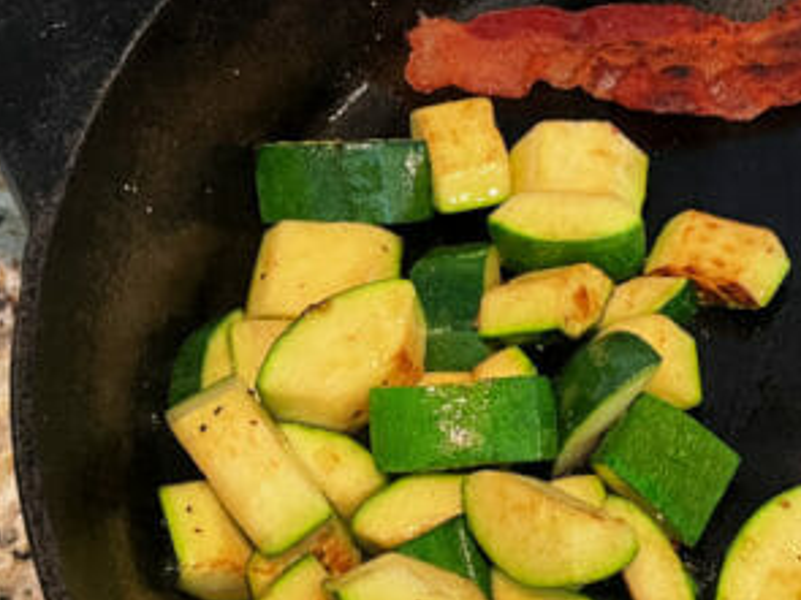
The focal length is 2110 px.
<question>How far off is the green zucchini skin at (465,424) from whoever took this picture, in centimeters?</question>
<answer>The camera is 39.3 centimeters from the green zucchini skin at (465,424).</answer>
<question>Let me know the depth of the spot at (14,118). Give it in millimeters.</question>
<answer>377 millimeters or so.</answer>
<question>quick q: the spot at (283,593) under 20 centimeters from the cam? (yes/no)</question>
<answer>No.</answer>
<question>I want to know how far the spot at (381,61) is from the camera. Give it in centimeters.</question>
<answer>Roughly 45.9 centimeters.</answer>
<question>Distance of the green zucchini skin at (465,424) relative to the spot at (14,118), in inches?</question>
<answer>Just about 3.8 inches.</answer>
